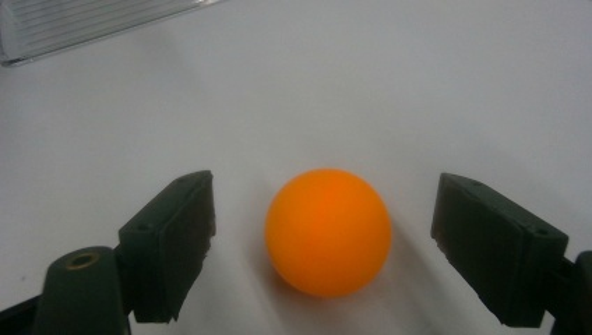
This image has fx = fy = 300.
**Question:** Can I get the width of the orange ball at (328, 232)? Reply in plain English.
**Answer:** In reality, the orange ball at (328, 232) is 38 millimetres wide.

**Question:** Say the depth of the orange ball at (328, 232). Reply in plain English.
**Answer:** The photo places the orange ball at (328, 232) at a depth of 85 millimetres.

